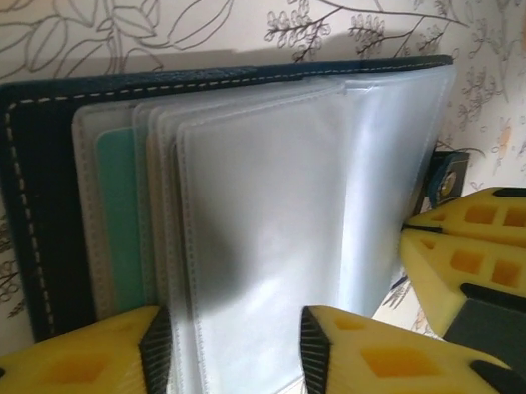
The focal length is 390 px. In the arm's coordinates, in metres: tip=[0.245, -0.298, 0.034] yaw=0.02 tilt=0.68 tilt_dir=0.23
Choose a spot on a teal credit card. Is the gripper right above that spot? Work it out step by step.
Teal credit card: at (118, 211)
Spot straight below the gripper: (220, 310)
Gap right in the image ≈ -0.020 m
Gap up in the image ≈ 0.030 m
Image right, in the arm's axes = (cos(yaw), sin(yaw)) = (cos(0.02), sin(0.02)) = (1.000, 0.020)
Image up, in the arm's axes = (-sin(yaw), cos(yaw)) = (-0.020, 1.000)
Move = gap right × image right + gap up × image up = -0.020 × (1.000, 0.020) + 0.030 × (-0.020, 1.000) = (-0.021, 0.030) m
New position = tip + move = (0.245, -0.298) + (-0.021, 0.030) = (0.224, -0.268) m
Length of the move = √((-0.021)² + 0.030²) = 0.037 m
Lined up (within 0.02 m)? 0.037 ≥ 0.02, so no
